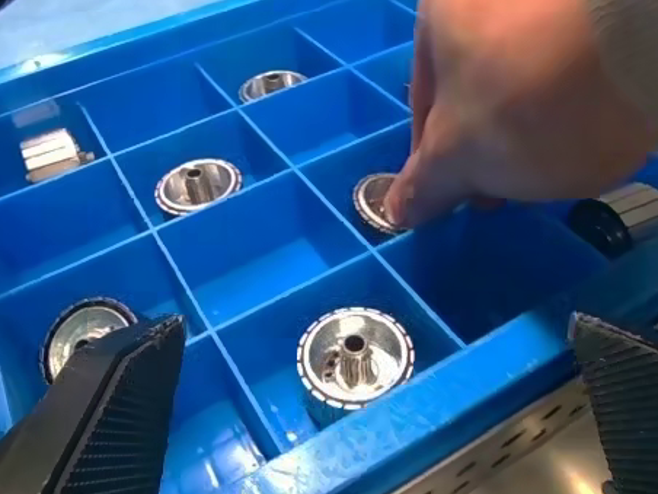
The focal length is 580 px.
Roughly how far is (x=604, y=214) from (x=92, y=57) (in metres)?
0.219

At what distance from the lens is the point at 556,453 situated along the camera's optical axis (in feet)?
0.601

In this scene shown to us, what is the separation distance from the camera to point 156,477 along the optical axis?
0.277 ft

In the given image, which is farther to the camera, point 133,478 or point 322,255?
point 322,255

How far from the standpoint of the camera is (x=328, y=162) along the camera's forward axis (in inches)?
8.99

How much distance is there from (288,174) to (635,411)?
0.157m

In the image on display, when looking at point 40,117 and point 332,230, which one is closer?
point 332,230

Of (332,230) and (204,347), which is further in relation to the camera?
(332,230)

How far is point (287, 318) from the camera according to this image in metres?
0.185

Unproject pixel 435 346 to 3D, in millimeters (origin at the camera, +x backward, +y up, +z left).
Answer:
(-174, -30, -32)

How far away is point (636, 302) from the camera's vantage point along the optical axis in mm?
150

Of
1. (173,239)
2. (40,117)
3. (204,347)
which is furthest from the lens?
(40,117)

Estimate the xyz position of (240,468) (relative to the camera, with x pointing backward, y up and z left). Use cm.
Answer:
(-17.8, -7.0, 2.8)

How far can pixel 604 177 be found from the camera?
12.6 cm

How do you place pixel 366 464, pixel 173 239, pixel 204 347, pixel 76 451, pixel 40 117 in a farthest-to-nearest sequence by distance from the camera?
pixel 40 117 → pixel 173 239 → pixel 204 347 → pixel 366 464 → pixel 76 451

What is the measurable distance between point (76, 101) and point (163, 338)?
0.204m

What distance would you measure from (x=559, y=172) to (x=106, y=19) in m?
0.394

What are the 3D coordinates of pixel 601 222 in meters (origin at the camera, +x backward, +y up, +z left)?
(-0.202, 0.009, -0.095)

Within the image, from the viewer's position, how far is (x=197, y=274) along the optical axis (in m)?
0.224

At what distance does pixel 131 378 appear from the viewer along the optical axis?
0.251 ft

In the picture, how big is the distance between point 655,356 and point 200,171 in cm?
18.8

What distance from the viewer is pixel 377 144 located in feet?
0.778

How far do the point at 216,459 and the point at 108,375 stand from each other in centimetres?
11.9
